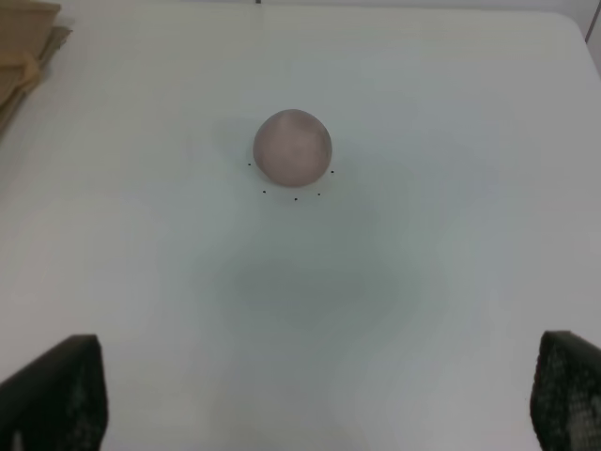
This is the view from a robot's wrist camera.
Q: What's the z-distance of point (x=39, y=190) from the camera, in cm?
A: 49.9 cm.
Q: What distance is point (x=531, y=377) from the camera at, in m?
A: 0.399 m.
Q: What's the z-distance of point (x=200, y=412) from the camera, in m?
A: 0.377 m.
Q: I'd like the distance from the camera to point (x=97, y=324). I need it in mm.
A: 416 mm.
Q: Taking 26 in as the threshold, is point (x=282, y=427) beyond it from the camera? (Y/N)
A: N.
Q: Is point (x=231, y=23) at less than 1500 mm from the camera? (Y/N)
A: Y.
